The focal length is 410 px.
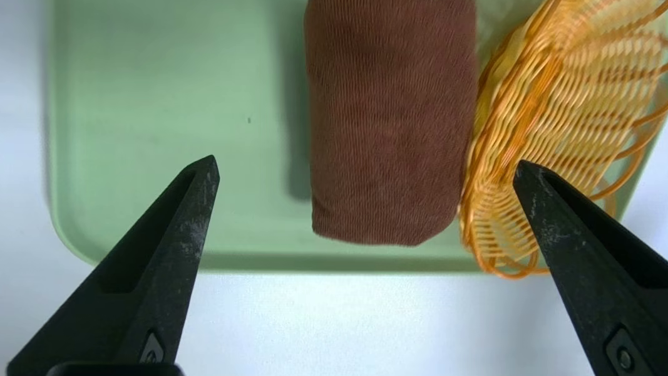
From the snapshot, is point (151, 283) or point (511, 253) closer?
point (151, 283)

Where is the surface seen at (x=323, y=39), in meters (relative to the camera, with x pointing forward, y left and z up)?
(0.167, 0.004, 0.062)

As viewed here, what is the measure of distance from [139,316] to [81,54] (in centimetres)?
16.2

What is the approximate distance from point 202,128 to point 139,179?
1.68 inches

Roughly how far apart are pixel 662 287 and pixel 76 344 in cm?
10.5

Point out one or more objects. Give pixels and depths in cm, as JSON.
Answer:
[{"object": "brown cloth", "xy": [390, 114], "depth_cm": 17.9}, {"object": "green tray", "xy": [154, 65], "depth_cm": 19.4}]

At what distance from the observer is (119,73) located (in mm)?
191

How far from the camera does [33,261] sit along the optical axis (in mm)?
212

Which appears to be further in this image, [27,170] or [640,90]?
[640,90]

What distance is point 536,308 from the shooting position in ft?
1.14

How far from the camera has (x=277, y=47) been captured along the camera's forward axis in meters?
0.21

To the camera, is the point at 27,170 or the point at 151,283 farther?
the point at 27,170

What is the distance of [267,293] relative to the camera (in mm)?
261

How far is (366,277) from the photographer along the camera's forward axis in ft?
0.92

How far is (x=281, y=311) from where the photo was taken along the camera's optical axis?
0.885ft

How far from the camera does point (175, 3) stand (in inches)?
7.37

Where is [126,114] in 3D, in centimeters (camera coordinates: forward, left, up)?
(19.8, 10.2, 3.6)

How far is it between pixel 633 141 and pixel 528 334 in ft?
0.62
